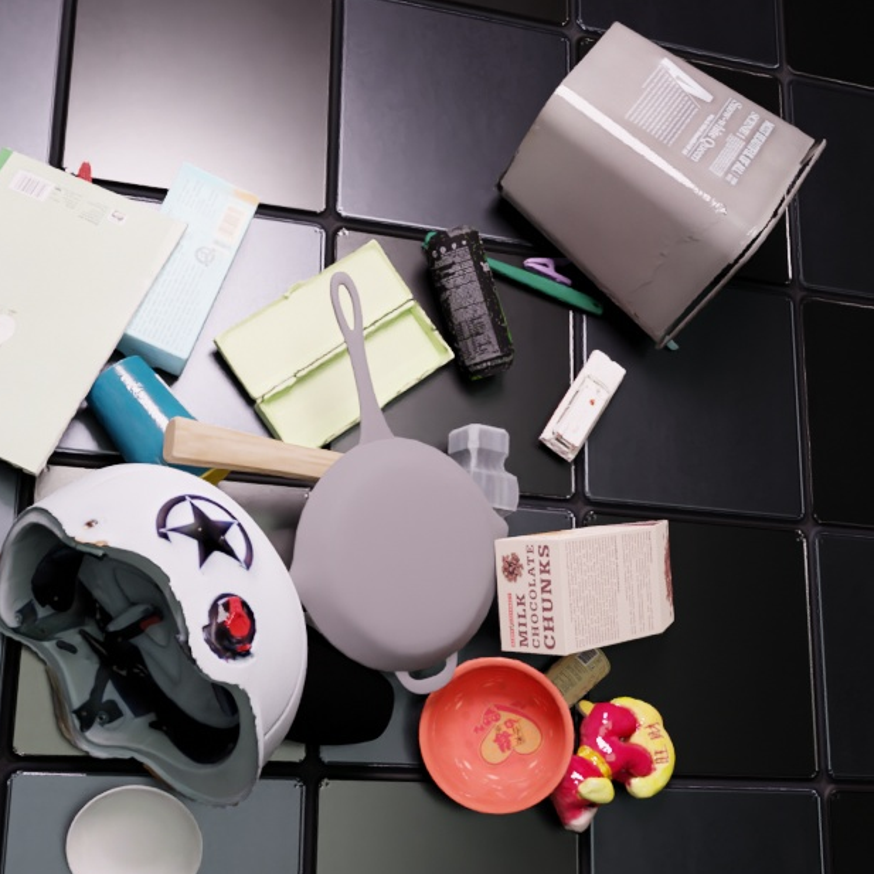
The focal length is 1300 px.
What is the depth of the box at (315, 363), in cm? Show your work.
Edge pixels: (254, 402), (413, 295)
Real span ≈ 17.3 cm
Apparent span = √((413 - 254)² + (402 - 295)²) = 192 px
Distance from the camera = focal length · real span / apparent span = 1300 · 17.3 / 192 = 117.1 cm
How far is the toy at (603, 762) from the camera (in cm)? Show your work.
Edge pixels: (585, 699), (585, 830)
Real span ≈ 11.5 cm
Apparent span = 830 - 699 = 131 px
Distance from the camera = focal length · real span / apparent span = 1300 · 11.5 / 131 = 114.1 cm
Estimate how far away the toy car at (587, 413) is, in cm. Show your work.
Edge pixels: (611, 358), (554, 453)
Real span ≈ 10.4 cm
Apparent span = √((611 - 554)² + (453 - 358)²) = 111 px
Distance from the camera = focal length · real span / apparent span = 1300 · 10.4 / 111 = 121.8 cm
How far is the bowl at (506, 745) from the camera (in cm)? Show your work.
Edge pixels: (497, 657), (497, 814)
Real span ≈ 13.5 cm
Apparent span = 814 - 657 = 157 px
Distance from the camera = focal length · real span / apparent span = 1300 · 13.5 / 157 = 111.8 cm
